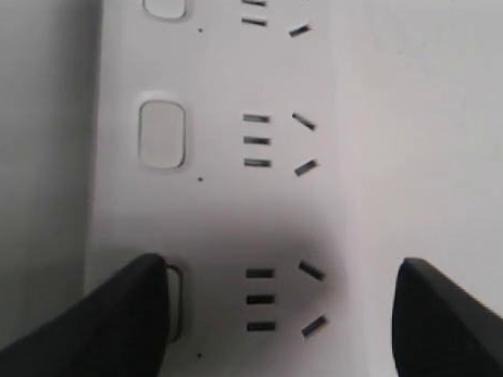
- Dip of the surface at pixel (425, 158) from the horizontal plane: 0 degrees
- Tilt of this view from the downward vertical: 19 degrees
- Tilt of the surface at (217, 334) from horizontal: 1 degree
